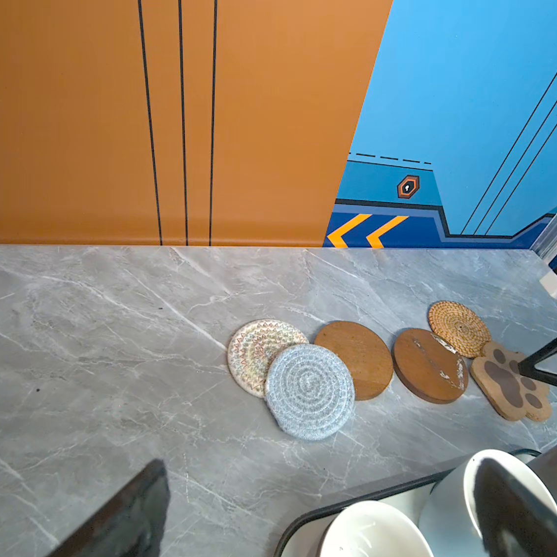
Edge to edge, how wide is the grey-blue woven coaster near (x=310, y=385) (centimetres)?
~10.3 cm.
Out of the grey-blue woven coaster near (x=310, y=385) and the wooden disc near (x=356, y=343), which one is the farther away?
The wooden disc.
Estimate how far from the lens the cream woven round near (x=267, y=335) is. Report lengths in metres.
~0.427 m.
